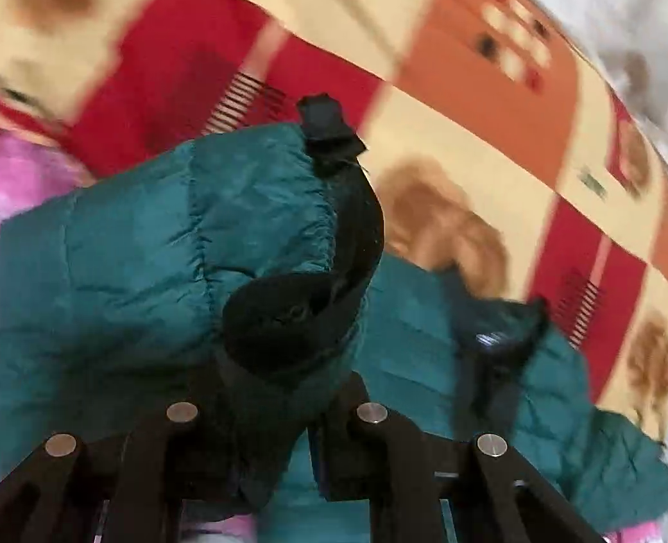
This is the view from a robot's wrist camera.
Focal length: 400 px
Question: At what distance from the camera does the spot at pixel (529, 422) appear? Tell me briefly.
Answer: Roughly 40.0 cm from the viewpoint.

Question: Which of the two, the spot at pixel (314, 418) or the spot at pixel (429, 106), is further from the camera? Tell me briefly.
Answer: the spot at pixel (429, 106)

Question: Compared with the spot at pixel (45, 5), is the spot at pixel (500, 195) farther from the camera?
Answer: yep

Question: Out of the spot at pixel (606, 339) and the spot at pixel (381, 491), which one is the farther away? Tell me briefly.
Answer: Probably the spot at pixel (606, 339).

Question: I'd like to know the distance between the spot at pixel (45, 5) and the spot at pixel (314, 418). Tell me briefly.
Answer: ~31.6 cm

